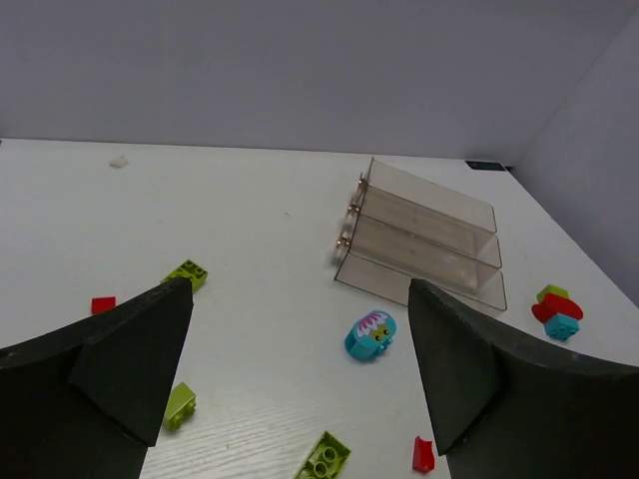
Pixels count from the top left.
What horizontal direction, left or right, takes the lime green brick at (x=194, y=269) to the small red lego at (x=422, y=453) in this picture?
Answer: Right
When the lime green brick at (x=194, y=269) is moved to the small red lego at (x=422, y=453), is the motion up or down in the image?
Answer: Down
Suppose the gripper extends 9 centimetres forward. Do the fingertips end up short of the point level with the lime green brick at (x=194, y=269)? (yes/no)
Answer: Yes
